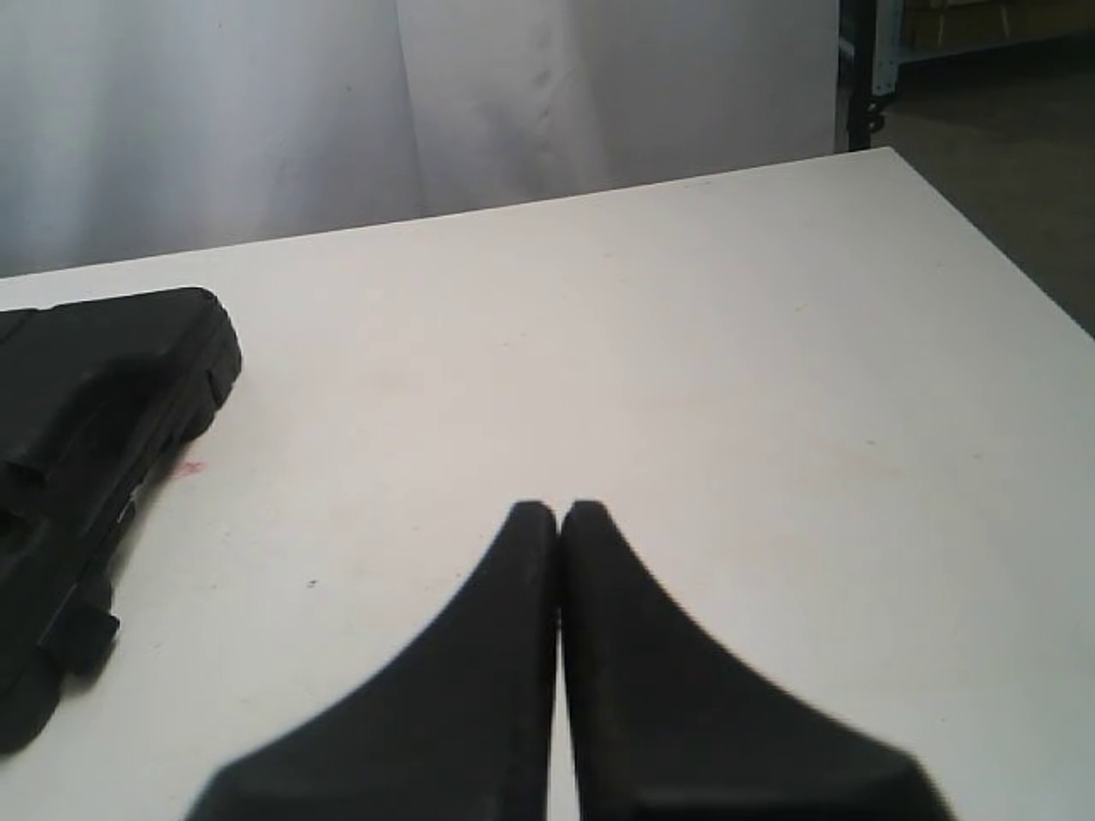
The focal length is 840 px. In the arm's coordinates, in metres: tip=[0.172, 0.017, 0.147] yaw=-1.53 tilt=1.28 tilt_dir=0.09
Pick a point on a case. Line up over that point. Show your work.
Case: pixel (86, 445)
Going straight down, the gripper lands: below the picture
Offset right in the picture ≈ -0.246 m
Offset up in the picture ≈ 0.236 m
Picture right, in the arm's axes = (cos(yaw), sin(yaw)) = (cos(-1.53), sin(-1.53)) = (0.041, -0.999)
Picture up, in the arm's axes = (-sin(yaw), cos(yaw)) = (0.999, 0.041)
Move = offset right × picture right + offset up × picture up = -0.246 × (0.041, -0.999) + 0.236 × (0.999, 0.041) = (0.226, 0.255) m
Target = tip + move = (0.172, 0.017) + (0.226, 0.255) = (0.398, 0.272) m
Distance to move = √(0.226² + 0.255²) = 0.341 m
Lined up already (within 0.02 m)? 0.341 ≥ 0.02, so no
